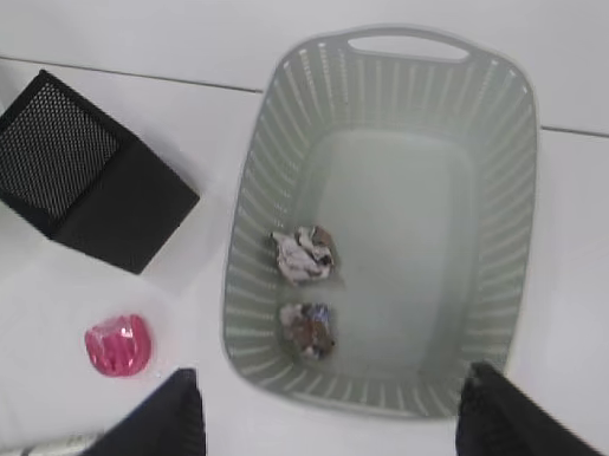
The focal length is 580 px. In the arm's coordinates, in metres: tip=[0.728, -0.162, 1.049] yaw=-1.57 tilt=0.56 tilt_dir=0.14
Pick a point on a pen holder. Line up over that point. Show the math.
Pen holder: at (56, 158)
Spot straight below the gripper: (355, 351)
Error right in the picture ≈ -0.168 m
Error up in the picture ≈ 0.112 m
Picture right, in the arm's axes = (cos(yaw), sin(yaw)) = (cos(-1.57), sin(-1.57)) = (0.001, -1.000)
Picture up, in the arm's axes = (-sin(yaw), cos(yaw)) = (1.000, 0.001)
Move = error right × picture right + error up × picture up = -0.168 × (0.001, -1.000) + 0.112 × (1.000, 0.001) = (0.112, 0.168) m
Target = tip + move = (0.728, -0.162) + (0.112, 0.168) = (0.840, 0.006) m
Distance to move = √(0.112² + 0.168²) = 0.202 m
Lined up already (within 0.02 m)? 0.202 ≥ 0.02, so no
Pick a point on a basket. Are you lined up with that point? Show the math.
Basket: at (397, 152)
Spot straight below the gripper: (355, 351)
Error right in the picture ≈ 0.031 m
Error up in the picture ≈ 0.137 m
Picture right, in the arm's axes = (cos(yaw), sin(yaw)) = (cos(-1.57), sin(-1.57)) = (0.001, -1.000)
Picture up, in the arm's axes = (-sin(yaw), cos(yaw)) = (1.000, 0.001)
Move = error right × picture right + error up × picture up = 0.031 × (0.001, -1.000) + 0.137 × (1.000, 0.001) = (0.137, -0.031) m
Target = tip + move = (0.728, -0.162) + (0.137, -0.031) = (0.865, -0.193) m
Distance to move = √(0.137² + (-0.031)²) = 0.140 m
Lined up (within 0.02 m)? 0.140 ≥ 0.02, so no
